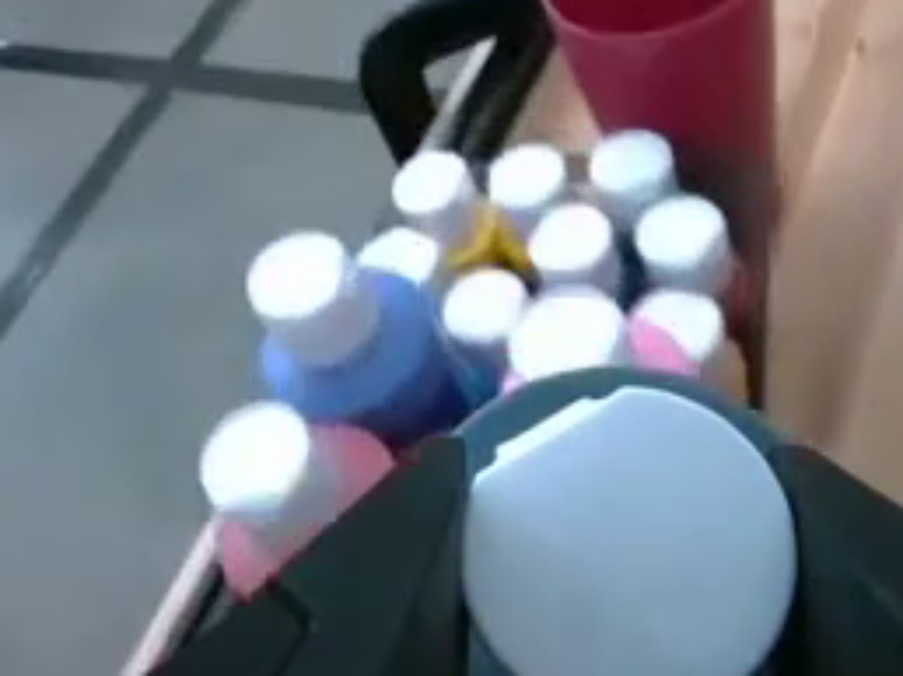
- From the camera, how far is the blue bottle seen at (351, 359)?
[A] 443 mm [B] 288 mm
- [B] 288 mm
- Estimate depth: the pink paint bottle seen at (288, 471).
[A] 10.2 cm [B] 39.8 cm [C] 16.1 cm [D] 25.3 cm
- [D] 25.3 cm
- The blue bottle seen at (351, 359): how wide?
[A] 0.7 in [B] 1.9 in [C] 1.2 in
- [B] 1.9 in
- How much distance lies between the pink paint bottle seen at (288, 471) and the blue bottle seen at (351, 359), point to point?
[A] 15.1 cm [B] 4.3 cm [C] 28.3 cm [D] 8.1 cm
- [B] 4.3 cm
